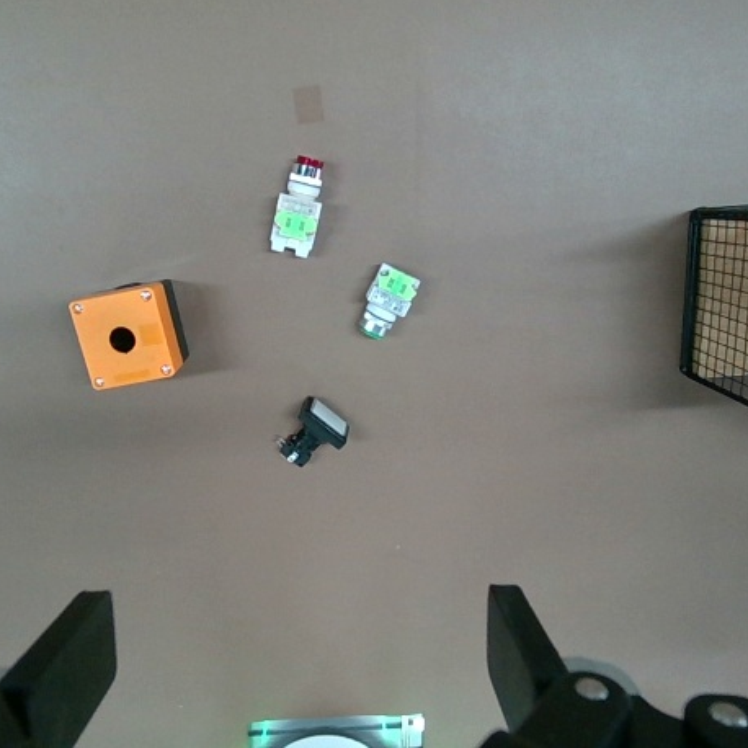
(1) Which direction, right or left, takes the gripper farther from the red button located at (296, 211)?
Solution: right
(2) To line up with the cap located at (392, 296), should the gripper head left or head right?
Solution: right
